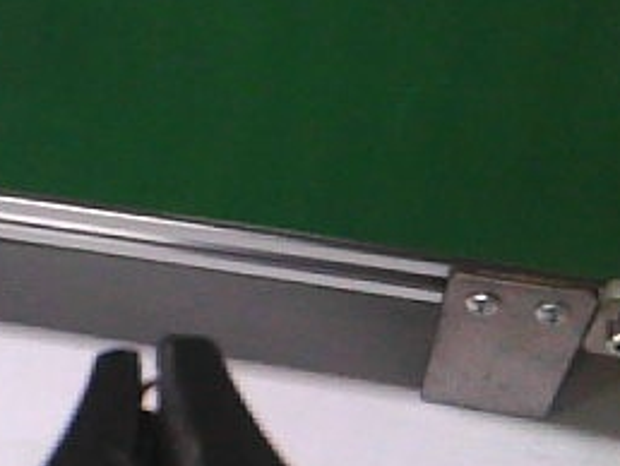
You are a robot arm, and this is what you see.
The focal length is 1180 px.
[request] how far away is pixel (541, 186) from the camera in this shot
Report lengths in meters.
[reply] 0.297 m
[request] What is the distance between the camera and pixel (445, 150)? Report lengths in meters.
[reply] 0.301 m
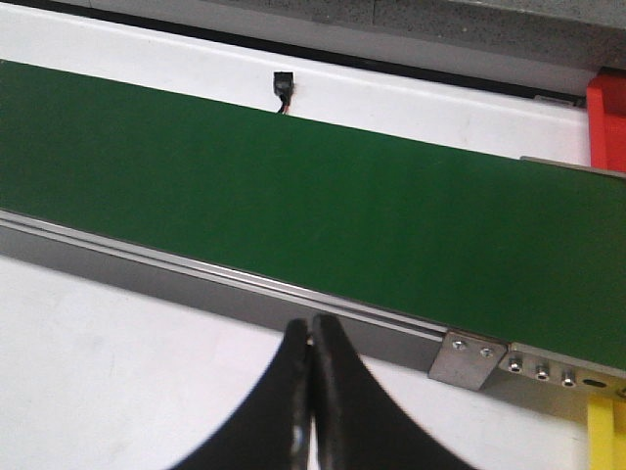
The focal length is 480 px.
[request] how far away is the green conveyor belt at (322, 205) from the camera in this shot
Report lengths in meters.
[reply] 0.332 m
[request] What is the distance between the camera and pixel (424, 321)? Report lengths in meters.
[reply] 0.282 m
